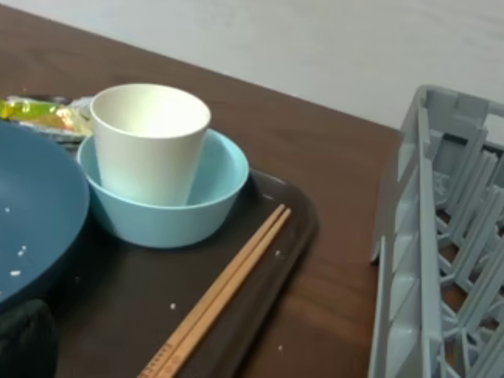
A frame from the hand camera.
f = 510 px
**Question:** In a left-right flipped copy of this image, is the gripper to the left or right of the white cup at (150, 115)?
**Answer:** left

**Question:** If you read the photo like a line of Hebrew text, does the white cup at (150, 115) come before or after the middle?
**Answer:** after

